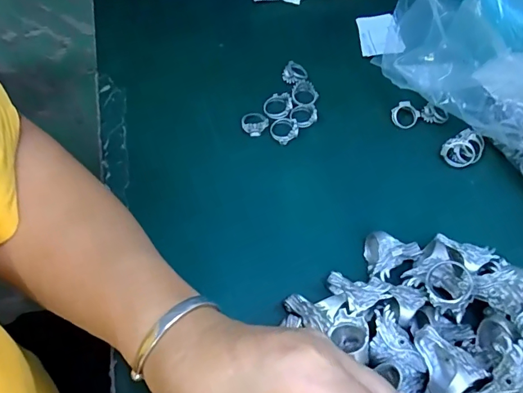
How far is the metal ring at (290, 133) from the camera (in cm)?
34.0
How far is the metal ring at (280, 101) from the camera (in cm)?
35.0
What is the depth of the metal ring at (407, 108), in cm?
34.6
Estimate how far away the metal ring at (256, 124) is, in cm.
34.4
